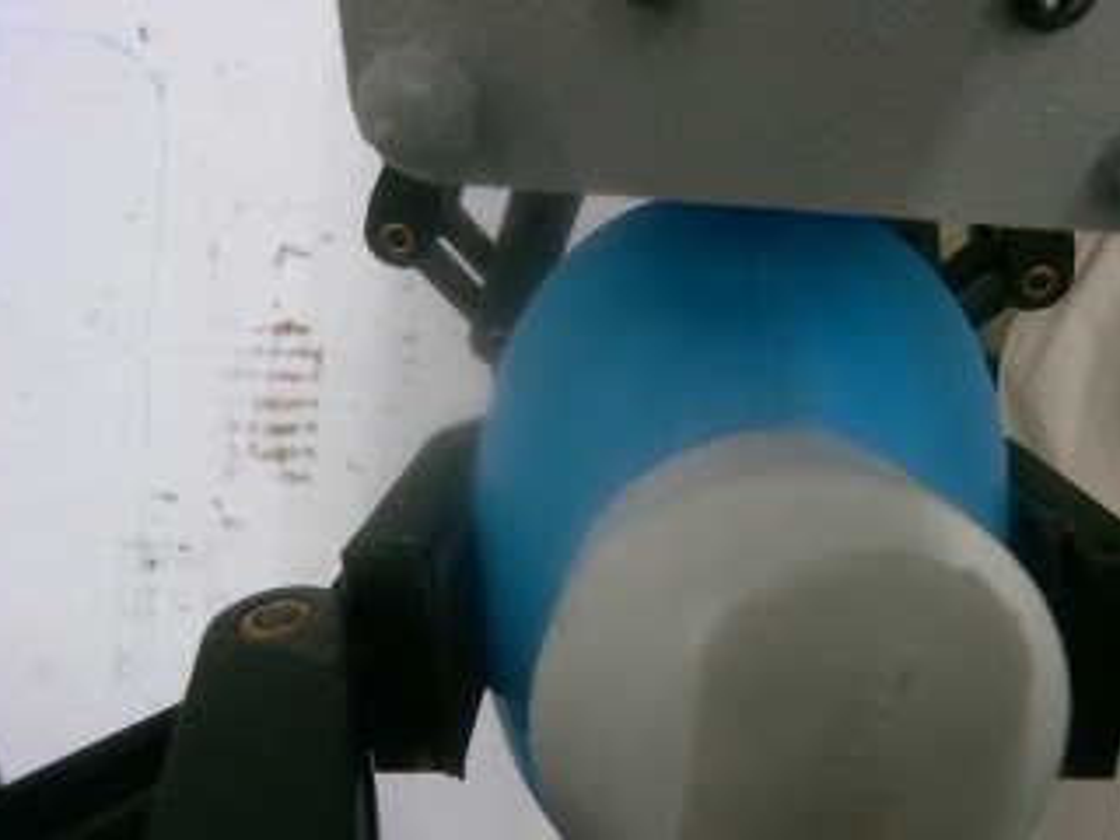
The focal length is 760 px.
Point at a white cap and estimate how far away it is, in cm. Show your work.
Location: (803, 684)
Opposite edges: (547, 635), (1055, 635)
Apparent size = 1055 - 547 = 508 px
Real size ≈ 3.8 cm
Depth = focal length * real size / apparent size = 760 * 3.8 / 508 = 5.7 cm
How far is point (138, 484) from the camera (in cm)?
34.0
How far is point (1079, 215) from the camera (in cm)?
6.2
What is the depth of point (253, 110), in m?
0.330
